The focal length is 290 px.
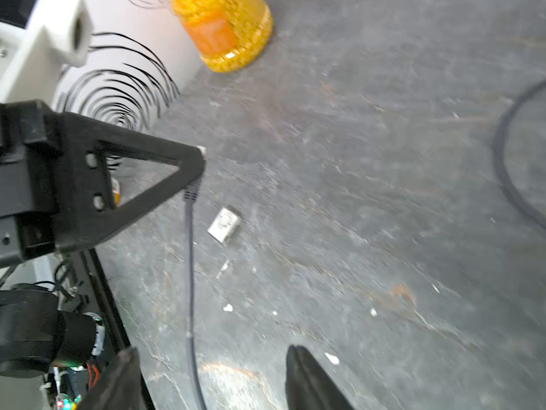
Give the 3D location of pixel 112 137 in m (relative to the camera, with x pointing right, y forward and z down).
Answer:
(-0.086, 0.139, -0.034)

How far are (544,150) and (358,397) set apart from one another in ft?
0.822

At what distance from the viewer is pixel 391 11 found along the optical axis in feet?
1.372

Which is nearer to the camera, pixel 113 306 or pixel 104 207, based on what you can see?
pixel 104 207

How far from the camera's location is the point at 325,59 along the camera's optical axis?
16.88 inches

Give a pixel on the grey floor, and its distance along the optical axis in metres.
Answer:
[223,224], 0.365 metres

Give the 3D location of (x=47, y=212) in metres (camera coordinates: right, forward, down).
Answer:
(-0.102, 0.113, 0.003)

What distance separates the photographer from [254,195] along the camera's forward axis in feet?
1.251

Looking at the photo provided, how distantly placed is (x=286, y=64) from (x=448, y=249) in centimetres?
31.8

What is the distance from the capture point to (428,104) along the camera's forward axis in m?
0.348

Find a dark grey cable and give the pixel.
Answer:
[189,279]

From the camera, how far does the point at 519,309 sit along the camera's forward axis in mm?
260

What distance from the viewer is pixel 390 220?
31.4 centimetres

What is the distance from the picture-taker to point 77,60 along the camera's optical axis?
0.153m

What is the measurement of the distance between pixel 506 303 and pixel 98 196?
0.989 ft

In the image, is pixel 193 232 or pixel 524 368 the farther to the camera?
pixel 193 232

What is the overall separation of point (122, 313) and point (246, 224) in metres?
0.218

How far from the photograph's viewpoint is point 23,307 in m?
0.270

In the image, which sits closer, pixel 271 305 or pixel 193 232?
pixel 271 305
